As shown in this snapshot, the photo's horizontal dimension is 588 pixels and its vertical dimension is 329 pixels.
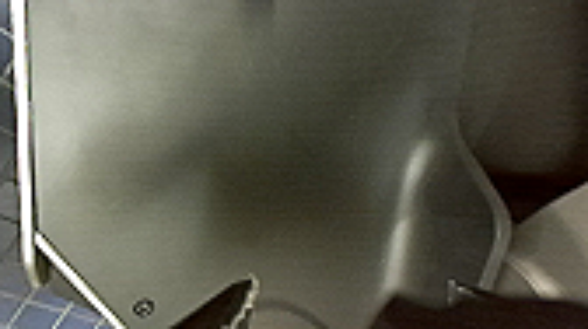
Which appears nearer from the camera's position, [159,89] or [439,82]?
[159,89]

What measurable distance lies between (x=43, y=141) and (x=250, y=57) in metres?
0.095

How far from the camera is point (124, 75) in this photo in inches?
5.26

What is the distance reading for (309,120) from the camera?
16.4 centimetres

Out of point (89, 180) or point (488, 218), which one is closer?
point (89, 180)

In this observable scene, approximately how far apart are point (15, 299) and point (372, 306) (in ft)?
1.673

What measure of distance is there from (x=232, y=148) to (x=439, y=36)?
0.134m

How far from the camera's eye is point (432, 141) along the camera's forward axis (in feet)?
0.607

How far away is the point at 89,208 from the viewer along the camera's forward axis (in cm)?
13.9

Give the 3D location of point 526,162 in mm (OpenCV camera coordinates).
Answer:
(201, -9, 264)

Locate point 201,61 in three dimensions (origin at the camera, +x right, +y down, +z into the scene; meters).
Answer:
(-0.040, -0.051, 0.142)

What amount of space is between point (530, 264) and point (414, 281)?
0.059m

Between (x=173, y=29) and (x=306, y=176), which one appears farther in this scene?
(x=306, y=176)

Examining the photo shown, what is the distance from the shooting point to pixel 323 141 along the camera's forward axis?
0.169 meters

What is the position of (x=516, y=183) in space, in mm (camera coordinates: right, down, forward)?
(196, 9, 269)

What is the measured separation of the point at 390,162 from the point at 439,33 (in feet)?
0.258

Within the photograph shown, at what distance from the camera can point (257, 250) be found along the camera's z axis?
0.551ft

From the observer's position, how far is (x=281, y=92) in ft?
0.516

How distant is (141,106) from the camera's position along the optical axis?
5.43 inches

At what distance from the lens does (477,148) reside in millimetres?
245

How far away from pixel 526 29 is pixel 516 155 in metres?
0.097
